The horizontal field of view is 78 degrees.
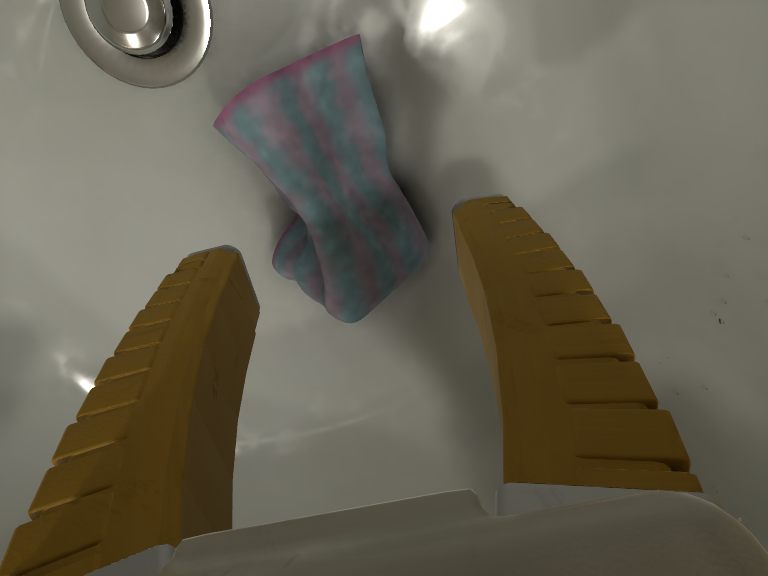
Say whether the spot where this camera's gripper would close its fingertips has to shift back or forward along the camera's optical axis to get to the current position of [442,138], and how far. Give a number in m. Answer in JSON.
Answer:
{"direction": "forward", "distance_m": 0.085}

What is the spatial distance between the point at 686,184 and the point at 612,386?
0.666ft

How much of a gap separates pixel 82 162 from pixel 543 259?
24.7 cm

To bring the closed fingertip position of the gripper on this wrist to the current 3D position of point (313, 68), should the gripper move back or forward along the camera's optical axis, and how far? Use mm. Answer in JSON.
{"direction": "forward", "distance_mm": 49}

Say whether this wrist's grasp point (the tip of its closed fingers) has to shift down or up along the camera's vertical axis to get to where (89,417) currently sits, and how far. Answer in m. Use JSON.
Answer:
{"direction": "down", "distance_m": 0.034}

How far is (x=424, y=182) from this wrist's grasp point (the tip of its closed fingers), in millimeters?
113

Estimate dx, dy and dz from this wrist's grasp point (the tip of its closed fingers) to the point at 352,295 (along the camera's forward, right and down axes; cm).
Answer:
(6.5, -0.4, 1.2)

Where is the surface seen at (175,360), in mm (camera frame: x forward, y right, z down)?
(105, -46, 16)

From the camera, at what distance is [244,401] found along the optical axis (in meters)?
0.313

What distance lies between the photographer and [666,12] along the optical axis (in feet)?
0.673

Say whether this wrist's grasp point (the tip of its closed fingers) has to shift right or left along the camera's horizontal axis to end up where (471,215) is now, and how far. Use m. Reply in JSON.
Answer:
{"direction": "right", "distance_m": 0.038}

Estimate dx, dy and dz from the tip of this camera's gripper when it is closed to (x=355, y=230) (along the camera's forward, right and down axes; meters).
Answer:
(0.061, -0.003, -0.019)

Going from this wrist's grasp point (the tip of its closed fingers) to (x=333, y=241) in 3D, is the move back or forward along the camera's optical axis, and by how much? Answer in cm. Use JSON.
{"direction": "forward", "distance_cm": 5.1}

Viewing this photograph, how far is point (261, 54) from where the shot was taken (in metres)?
0.235

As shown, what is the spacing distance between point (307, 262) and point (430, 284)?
0.079 metres

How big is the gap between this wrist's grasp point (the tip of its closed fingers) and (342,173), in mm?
82

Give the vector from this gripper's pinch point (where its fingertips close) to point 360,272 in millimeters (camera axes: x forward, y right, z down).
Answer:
(63, 0, 1)

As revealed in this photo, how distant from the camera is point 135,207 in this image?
263 mm

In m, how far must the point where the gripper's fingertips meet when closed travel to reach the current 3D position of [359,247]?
0.062

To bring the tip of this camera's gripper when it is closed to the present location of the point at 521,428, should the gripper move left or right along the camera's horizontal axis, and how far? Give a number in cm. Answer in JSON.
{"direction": "right", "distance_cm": 3.2}
